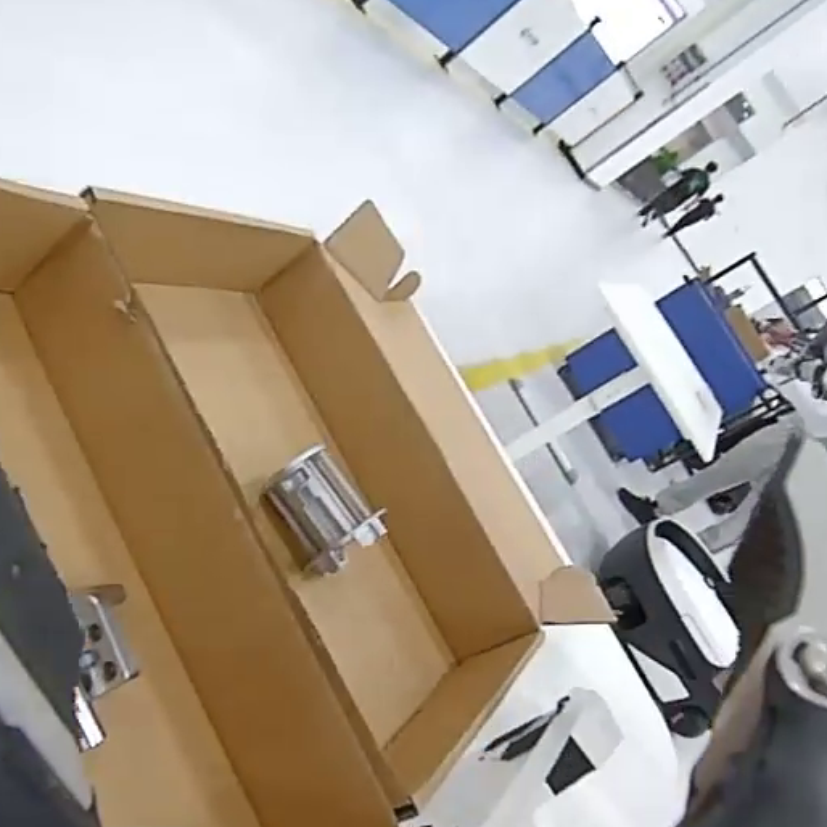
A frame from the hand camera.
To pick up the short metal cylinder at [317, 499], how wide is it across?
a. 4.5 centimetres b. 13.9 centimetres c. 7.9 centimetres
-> a
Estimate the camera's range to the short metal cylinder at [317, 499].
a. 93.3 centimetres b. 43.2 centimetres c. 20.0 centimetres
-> b
